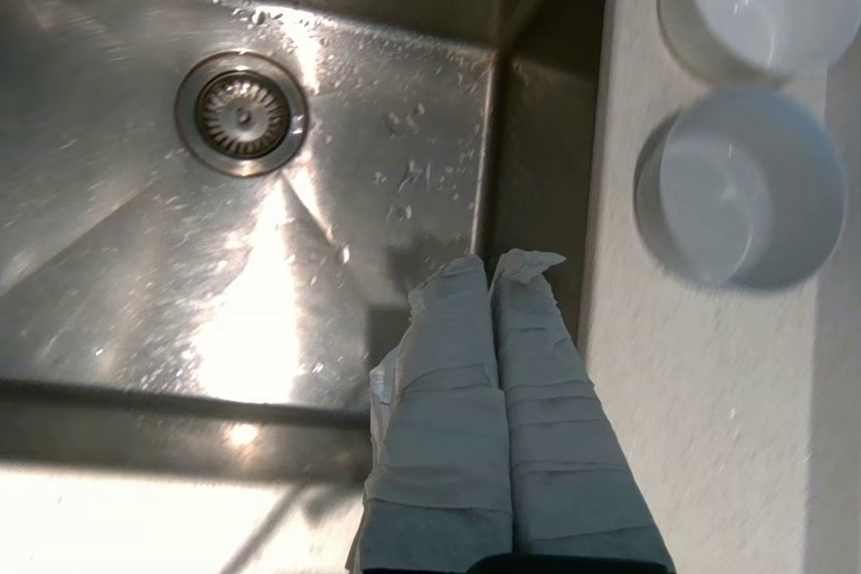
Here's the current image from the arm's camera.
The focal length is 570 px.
- Which half of the picture would contain the white bowl @ (x=742, y=181), right or left, after a flip that keeps the left and right edges where they are?
- right
- Which half of the picture would contain the drain strainer, right or left, after a flip that keeps the left and right edges where they are?
- left
- Is the drain strainer less or more of a hazard to an arm working on the right side of the view than to one on the left?
- less
- Which way must the camera pan, left or right, for the white bowl @ (x=742, y=181) to leave the frame without ever passing the middle?
- left
